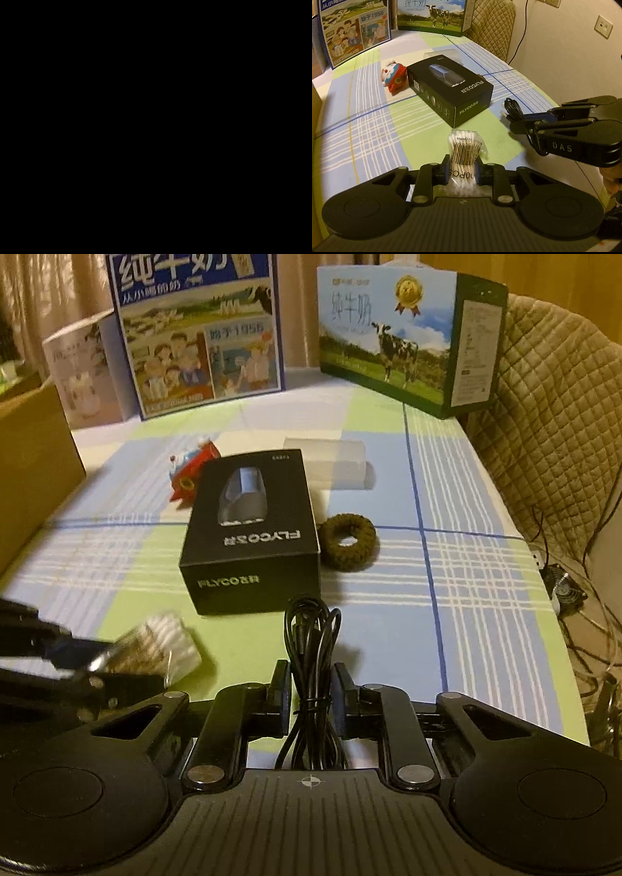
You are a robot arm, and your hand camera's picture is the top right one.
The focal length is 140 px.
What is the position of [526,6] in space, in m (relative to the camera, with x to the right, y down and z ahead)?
(0.337, -0.621, 0.527)

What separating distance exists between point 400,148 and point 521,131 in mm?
159

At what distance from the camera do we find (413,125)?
7.90 inches

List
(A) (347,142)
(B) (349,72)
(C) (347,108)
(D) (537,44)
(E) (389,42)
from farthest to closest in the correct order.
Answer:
(D) (537,44)
(E) (389,42)
(B) (349,72)
(C) (347,108)
(A) (347,142)

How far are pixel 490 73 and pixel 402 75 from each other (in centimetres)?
19.3

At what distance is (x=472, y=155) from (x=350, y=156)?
6.56 inches

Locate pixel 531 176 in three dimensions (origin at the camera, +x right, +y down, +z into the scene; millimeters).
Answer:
(43, 34, 81)

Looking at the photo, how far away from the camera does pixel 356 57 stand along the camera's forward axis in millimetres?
307

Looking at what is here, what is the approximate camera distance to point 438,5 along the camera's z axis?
0.36m

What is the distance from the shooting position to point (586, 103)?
13.1 cm

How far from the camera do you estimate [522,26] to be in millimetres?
679

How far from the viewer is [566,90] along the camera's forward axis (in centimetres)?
63.5

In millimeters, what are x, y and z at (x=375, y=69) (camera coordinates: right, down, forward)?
(-207, -126, 277)

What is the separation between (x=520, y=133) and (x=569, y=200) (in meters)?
0.13

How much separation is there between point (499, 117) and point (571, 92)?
2.201 ft

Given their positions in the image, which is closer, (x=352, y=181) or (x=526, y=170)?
(x=526, y=170)

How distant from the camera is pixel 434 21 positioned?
0.41 m

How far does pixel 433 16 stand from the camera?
394 millimetres

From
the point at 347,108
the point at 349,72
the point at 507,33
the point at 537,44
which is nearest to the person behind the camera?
the point at 347,108

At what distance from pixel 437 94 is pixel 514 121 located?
0.11 m

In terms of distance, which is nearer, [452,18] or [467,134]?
[467,134]

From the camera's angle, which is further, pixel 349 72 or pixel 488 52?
pixel 488 52

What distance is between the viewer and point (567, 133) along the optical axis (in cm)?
10.0
